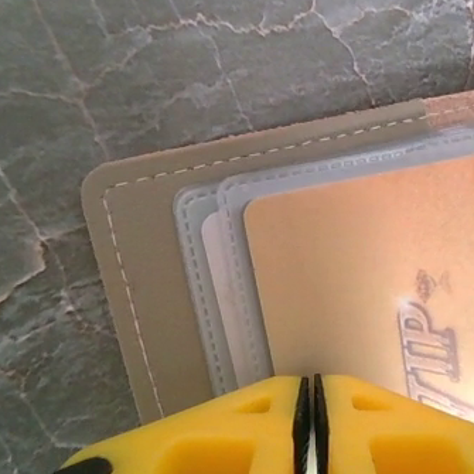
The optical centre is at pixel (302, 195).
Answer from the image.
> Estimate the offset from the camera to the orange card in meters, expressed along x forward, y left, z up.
(0.095, -0.017, -0.014)
